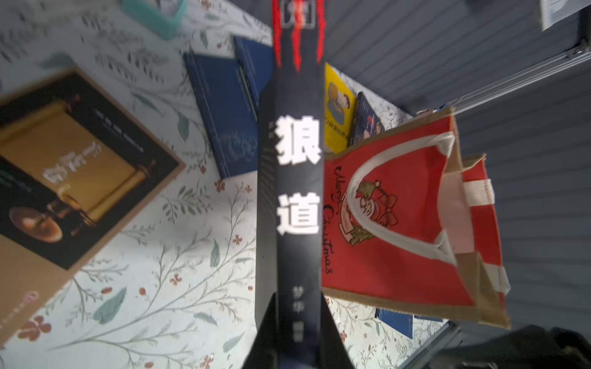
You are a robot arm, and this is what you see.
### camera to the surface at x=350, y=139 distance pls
about 0.507 m

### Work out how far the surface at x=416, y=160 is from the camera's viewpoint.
about 0.280 m

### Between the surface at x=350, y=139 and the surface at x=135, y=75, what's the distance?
about 0.418 m

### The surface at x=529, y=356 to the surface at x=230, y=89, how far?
about 0.412 m

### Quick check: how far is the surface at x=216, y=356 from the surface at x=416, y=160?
about 0.352 m

